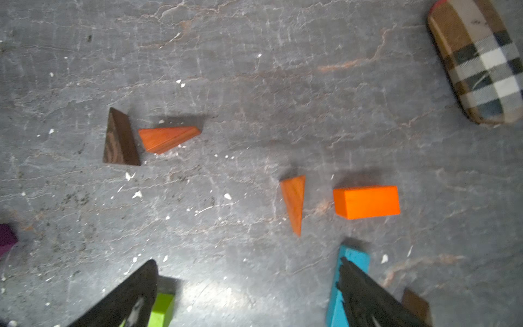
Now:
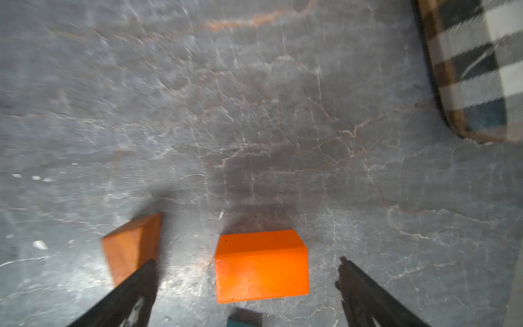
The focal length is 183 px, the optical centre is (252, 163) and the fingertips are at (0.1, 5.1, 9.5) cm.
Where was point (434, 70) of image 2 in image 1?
[454, 86]
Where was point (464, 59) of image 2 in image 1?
[472, 79]
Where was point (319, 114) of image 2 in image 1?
[386, 114]
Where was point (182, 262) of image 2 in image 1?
[310, 206]
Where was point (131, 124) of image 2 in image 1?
[279, 124]
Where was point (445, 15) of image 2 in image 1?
[457, 57]
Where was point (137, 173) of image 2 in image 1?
[282, 152]
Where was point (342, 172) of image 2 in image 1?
[404, 149]
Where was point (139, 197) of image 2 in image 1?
[284, 166]
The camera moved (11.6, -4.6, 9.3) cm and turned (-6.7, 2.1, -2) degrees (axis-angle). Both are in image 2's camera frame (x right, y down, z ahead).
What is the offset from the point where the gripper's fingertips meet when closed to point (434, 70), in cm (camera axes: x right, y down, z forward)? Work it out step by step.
In image 1: (454, 86)
Lens distortion: small
With the camera's turn undone = (454, 86) rotated by (6.7, -2.1, 2) degrees = (453, 70)
Shift in x = 453 - 434 = 19 px
Pixels from centre = 453 - 252 = 201 px
Depth = (focal length * move right - pixels from centre * move ahead) / shift = (183 * 11.6 - 201 * 9.3) / 19 = (2122.8 - 1869.3) / 19 = 253.5 / 19 = 13.3 cm
Right of the camera ~ 13.2 cm
Down from the camera ~ -6.3 cm
From the fingertips = (right, down, depth) - fingertips = (13.2, -6.3, 13.3) - (0.1, 5.1, 9.5) = (13.1, -11.4, 3.8) cm
Between the fingers? no
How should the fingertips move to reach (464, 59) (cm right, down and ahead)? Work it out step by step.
In image 1: (472, 79)
Lens distortion: small
With the camera's turn undone = (472, 79) rotated by (6.7, -2.1, 2) degrees = (472, 64)
Shift in x = 472 - 464 = 8 px, too small to triangulate
Depth by eye ~ 12.1 cm
Right of the camera ~ 14.1 cm
Down from the camera ~ -6.4 cm
From the fingertips = (right, down, depth) - fingertips = (14.1, -6.4, 12.1) - (0.1, 5.1, 9.5) = (14.0, -11.5, 2.6) cm
Between the fingers? no
